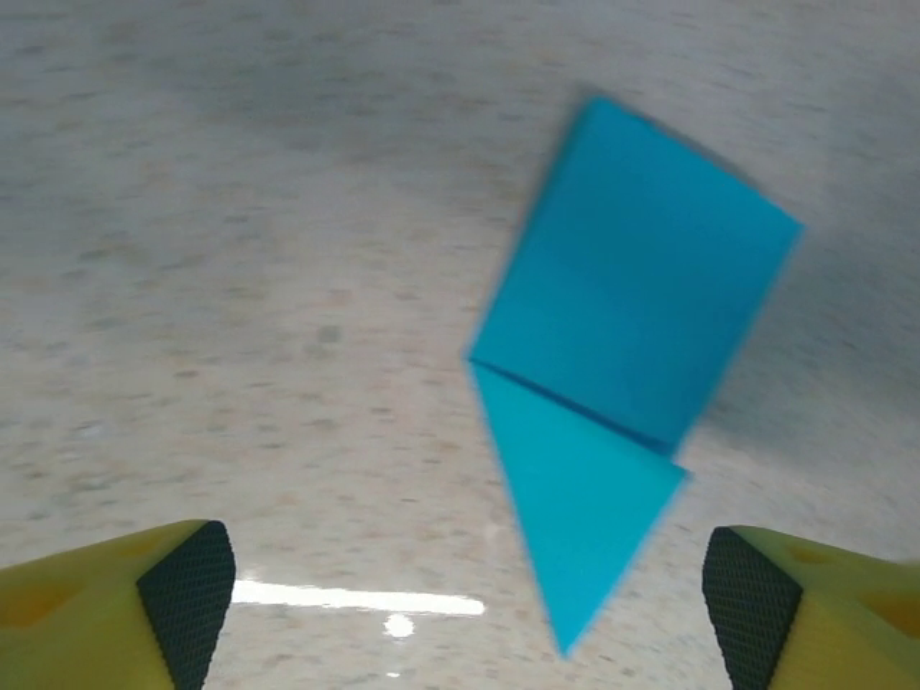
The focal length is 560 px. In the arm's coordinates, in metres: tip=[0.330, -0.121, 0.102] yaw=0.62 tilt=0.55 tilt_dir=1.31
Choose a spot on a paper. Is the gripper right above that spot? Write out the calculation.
Paper: pixel (618, 332)
Going straight down, the gripper lands at: (343, 419)
Gap right in the image ≈ 0.099 m
Gap up in the image ≈ 0.024 m
Image right, in the arm's axes = (cos(yaw), sin(yaw)) = (cos(0.62), sin(0.62)) = (0.814, 0.581)
Image up, in the arm's axes = (-sin(yaw), cos(yaw)) = (-0.581, 0.814)
Move = gap right × image right + gap up × image up = 0.099 × (0.814, 0.581) + 0.024 × (-0.581, 0.814) = (0.067, 0.077) m
Goal = tip + move = (0.330, -0.121) + (0.067, 0.077) = (0.397, -0.044) m
Length of the move = √(0.067² + 0.077²) = 0.102 m
Lined up (within 0.02 m)? 0.102 ≥ 0.02, so no
